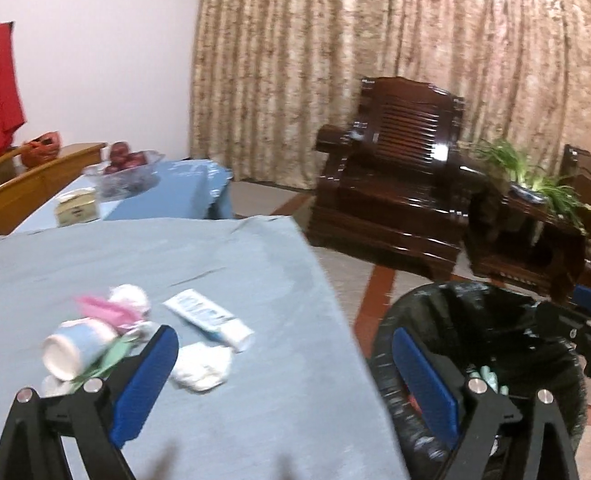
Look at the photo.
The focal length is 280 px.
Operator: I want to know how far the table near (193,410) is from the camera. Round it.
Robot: 0.2 metres
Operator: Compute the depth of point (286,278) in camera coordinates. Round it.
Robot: 0.4 metres
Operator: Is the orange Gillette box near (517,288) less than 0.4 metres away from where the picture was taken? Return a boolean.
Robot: not in the image
